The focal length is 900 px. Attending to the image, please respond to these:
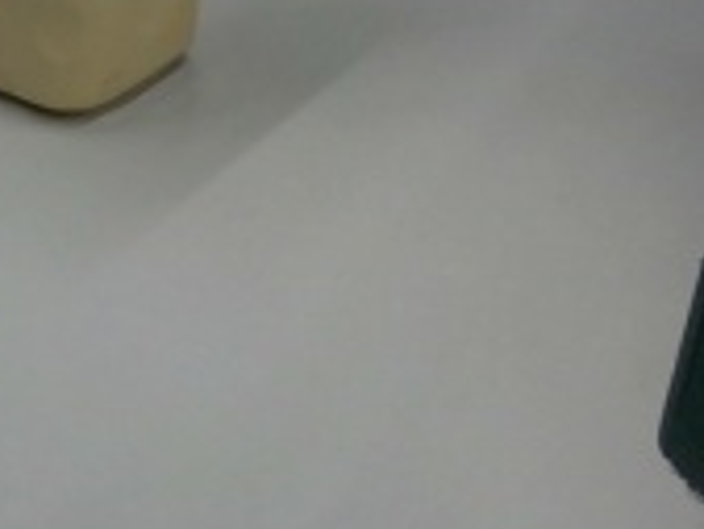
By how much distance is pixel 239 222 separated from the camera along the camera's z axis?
0.270 meters

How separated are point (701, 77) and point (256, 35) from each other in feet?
0.572

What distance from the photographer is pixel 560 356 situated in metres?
0.249

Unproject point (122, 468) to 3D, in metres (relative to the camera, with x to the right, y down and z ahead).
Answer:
(-0.050, 0.045, 0.192)

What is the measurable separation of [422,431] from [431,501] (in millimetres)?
20

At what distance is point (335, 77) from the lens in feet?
1.153

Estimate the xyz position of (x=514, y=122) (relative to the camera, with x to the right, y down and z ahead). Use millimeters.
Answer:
(55, -50, 342)

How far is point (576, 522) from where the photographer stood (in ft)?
0.678

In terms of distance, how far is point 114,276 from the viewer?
0.241 metres

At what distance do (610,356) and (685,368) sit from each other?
0.166 metres

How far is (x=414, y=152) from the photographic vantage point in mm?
317

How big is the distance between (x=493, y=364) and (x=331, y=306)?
1.73 inches

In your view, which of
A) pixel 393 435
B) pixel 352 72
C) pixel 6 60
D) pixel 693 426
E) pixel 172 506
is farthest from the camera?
pixel 352 72

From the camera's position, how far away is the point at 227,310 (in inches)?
9.40

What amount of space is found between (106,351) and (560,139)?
7.42 inches

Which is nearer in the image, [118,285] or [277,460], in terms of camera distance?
[277,460]

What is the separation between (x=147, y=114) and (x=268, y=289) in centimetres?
9.8

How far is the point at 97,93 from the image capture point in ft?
0.959

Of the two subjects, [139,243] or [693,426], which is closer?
[693,426]

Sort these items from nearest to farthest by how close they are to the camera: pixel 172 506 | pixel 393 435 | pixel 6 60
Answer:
1. pixel 172 506
2. pixel 393 435
3. pixel 6 60

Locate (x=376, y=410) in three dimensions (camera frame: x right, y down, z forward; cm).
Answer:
(0.5, 3.5, 22.1)

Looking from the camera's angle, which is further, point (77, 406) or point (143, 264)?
point (143, 264)

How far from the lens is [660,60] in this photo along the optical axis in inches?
15.69
